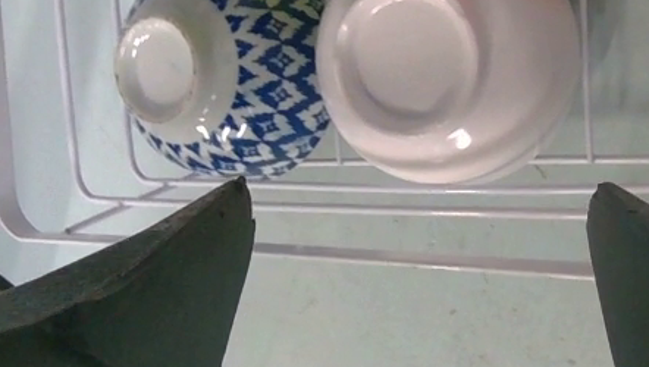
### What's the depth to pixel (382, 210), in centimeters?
Approx. 32.7 cm.

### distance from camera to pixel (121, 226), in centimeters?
Approx. 43.5 cm.

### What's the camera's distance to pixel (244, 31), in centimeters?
Approx. 27.5 cm.

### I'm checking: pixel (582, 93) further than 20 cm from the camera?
Yes.

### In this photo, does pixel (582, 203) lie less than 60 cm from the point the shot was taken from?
Yes.

